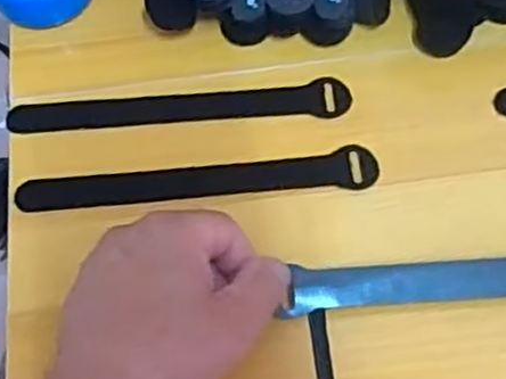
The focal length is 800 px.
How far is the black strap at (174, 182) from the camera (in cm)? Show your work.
Opposite edges: (13, 194), (380, 169)
Actual span: about 20.6 cm
Span in the image = sqrt((380 - 13)^2 + (194 - 169)^2) = 368 px
Distance from the camera = focal length * actual span / span in the image = 800 * 20.6 / 368 = 44.8 cm
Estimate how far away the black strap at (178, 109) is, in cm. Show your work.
Opposite edges: (6, 113), (351, 96)
Actual span: about 20.4 cm
Span in the image = sqrt((351 - 6)^2 + (113 - 96)^2) = 345 px
Distance from the camera = focal length * actual span / span in the image = 800 * 20.4 / 345 = 47.3 cm
